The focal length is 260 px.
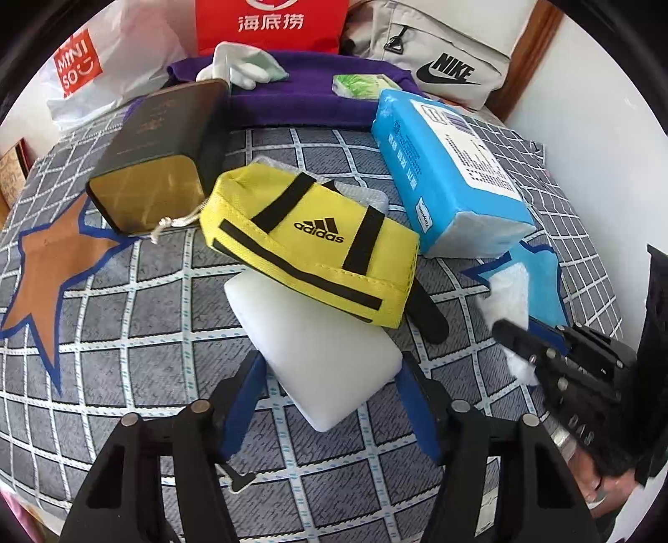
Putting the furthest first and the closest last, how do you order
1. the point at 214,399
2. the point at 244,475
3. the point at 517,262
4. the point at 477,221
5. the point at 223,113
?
1. the point at 517,262
2. the point at 223,113
3. the point at 477,221
4. the point at 244,475
5. the point at 214,399

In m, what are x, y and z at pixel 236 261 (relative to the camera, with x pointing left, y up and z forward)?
(0.056, 0.018, 0.147)

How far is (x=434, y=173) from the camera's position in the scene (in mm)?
139

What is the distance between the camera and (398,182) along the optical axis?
19.1 centimetres

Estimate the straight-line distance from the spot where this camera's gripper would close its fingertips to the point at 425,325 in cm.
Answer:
6.1

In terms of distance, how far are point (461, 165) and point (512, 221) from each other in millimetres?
51

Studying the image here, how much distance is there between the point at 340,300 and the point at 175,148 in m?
0.114

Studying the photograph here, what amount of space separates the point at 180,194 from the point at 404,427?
0.607ft

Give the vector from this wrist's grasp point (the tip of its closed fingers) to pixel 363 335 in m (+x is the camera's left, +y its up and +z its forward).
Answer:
(-0.015, 0.015, -0.020)

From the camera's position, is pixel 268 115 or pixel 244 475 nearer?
pixel 244 475

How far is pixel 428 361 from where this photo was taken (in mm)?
140

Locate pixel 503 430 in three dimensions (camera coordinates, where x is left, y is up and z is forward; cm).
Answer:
(-5.8, -4.7, 6.2)

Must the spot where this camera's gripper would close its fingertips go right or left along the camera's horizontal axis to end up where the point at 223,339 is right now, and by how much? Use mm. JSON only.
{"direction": "left", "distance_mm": 56}

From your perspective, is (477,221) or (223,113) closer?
(477,221)

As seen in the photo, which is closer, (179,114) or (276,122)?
(179,114)

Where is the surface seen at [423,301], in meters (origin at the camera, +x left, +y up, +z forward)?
(-0.058, -0.007, 0.153)

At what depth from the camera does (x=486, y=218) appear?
12.9cm

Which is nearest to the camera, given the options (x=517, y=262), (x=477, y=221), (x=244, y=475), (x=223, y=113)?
(x=244, y=475)

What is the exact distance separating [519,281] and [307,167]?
0.185 meters

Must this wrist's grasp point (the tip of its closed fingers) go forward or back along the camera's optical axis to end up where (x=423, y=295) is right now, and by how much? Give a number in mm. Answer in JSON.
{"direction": "forward", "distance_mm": 24}

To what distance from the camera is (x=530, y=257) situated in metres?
0.197

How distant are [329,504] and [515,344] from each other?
0.148m

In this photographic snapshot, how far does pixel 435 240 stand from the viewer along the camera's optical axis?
0.152 metres

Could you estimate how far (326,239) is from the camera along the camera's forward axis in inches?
4.72

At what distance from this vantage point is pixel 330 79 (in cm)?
27.4

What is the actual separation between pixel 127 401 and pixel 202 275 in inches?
3.51

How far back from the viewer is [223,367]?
4.72 inches
